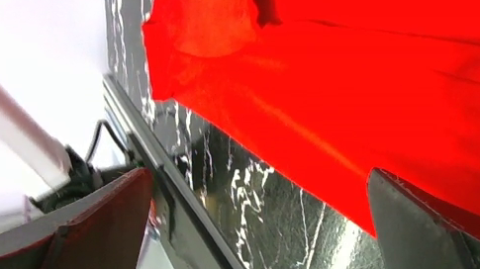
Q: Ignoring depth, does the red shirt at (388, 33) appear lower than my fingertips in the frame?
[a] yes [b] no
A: [b] no
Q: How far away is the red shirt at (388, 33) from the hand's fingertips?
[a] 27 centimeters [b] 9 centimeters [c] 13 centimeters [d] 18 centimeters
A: [b] 9 centimeters
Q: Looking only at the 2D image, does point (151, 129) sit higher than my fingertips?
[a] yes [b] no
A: [a] yes
